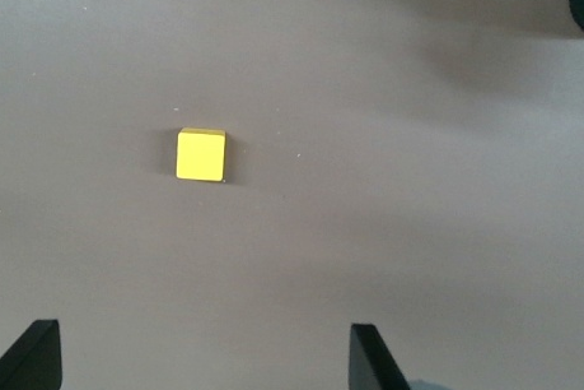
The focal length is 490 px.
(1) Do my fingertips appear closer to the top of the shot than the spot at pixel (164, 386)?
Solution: Yes
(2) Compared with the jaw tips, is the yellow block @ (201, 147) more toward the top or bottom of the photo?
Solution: Top
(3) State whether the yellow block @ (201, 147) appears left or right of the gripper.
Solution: Left
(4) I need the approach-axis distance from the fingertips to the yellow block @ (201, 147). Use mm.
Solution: 366 millimeters
